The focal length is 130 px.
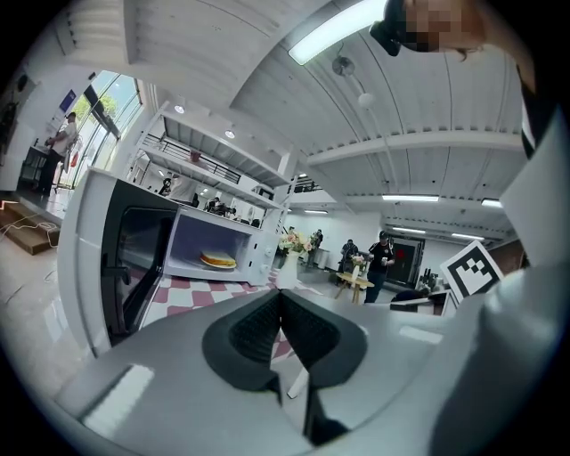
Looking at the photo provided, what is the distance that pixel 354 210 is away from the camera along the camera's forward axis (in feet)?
14.353

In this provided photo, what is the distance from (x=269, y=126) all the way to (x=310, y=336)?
2807mm

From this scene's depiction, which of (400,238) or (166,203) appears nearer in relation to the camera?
(166,203)

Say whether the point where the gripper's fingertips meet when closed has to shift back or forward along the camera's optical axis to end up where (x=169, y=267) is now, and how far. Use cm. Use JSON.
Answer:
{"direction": "forward", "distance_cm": 23.2}

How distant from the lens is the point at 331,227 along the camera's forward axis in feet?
15.844

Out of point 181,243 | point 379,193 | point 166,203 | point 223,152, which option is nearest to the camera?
point 166,203

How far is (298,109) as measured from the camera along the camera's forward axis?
1.669 m

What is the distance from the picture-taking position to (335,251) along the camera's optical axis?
4.500 metres

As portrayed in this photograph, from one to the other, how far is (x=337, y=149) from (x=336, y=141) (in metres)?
0.159

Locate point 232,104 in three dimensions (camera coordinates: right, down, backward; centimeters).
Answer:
(-85.6, -194.0, -166.1)

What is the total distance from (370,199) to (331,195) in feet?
3.732

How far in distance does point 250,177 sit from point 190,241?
6.270 ft

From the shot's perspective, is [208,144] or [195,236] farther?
[208,144]

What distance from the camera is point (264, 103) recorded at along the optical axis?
1.684 meters

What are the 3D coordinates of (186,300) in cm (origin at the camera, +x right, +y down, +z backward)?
(-27.0, 21.1, -29.0)

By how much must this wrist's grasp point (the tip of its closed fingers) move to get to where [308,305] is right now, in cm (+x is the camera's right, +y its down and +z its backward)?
(0.8, 0.1, 3.0)

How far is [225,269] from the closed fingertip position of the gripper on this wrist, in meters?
0.492

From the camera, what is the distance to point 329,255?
4.604 metres

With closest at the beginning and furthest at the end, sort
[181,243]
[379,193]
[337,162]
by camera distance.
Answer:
1. [181,243]
2. [337,162]
3. [379,193]

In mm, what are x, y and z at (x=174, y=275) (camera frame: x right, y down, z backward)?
(-391, 183, -377)

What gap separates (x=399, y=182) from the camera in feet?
7.821

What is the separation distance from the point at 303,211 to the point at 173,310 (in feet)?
17.096

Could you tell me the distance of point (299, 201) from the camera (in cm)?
504.7

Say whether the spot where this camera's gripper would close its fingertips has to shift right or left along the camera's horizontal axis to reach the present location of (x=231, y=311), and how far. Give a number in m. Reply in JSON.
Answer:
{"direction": "left", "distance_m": 0.040}

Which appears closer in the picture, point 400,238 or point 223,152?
point 223,152

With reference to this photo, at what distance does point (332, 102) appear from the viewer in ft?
4.552

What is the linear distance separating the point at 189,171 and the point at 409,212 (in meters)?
5.425
